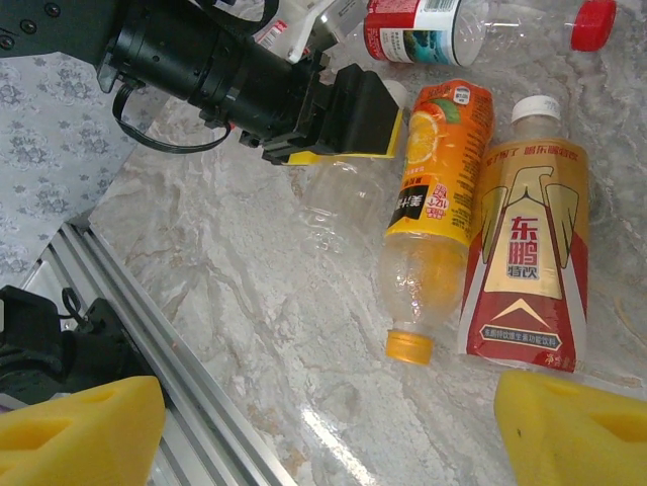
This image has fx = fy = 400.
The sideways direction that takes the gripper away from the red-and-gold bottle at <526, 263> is left.
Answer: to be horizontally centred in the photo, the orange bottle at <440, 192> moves left.
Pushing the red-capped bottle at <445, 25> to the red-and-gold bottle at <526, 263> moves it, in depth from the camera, closer
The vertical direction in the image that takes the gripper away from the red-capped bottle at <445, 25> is down.
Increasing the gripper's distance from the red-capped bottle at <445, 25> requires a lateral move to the left.
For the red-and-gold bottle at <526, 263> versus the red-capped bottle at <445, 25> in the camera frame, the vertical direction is down.
